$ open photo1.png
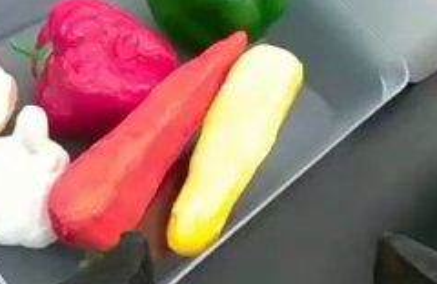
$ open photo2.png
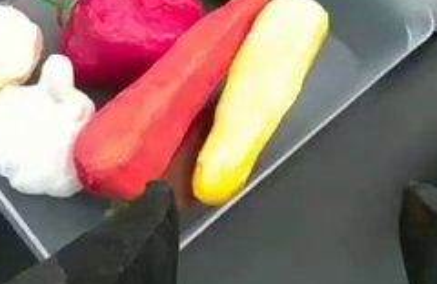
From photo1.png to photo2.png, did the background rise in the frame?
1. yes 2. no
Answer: 1
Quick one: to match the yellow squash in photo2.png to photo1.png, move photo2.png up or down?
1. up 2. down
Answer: 2
